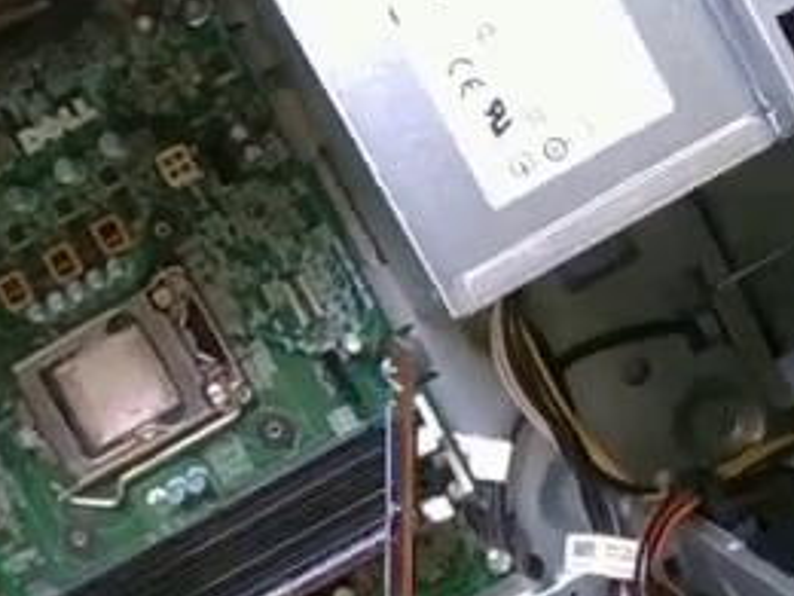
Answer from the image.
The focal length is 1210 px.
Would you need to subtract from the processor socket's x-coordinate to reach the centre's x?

no

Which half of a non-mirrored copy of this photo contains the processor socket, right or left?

left

